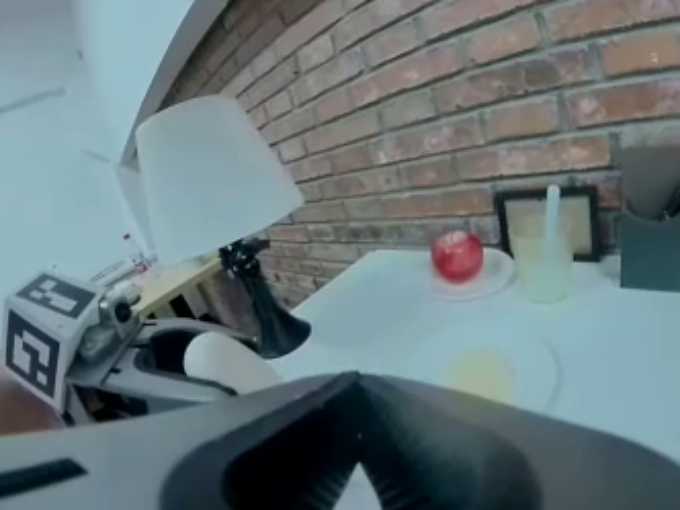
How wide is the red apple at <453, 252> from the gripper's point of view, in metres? 0.071 m or so.
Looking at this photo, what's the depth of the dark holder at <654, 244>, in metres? The camera is 0.279 m from the dark holder at <654, 244>.
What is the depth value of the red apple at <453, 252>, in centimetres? Looks like 41.8 cm.
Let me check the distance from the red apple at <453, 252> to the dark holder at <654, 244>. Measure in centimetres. approx 24.4 cm
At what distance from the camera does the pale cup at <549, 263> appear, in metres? Close to 0.322 m.
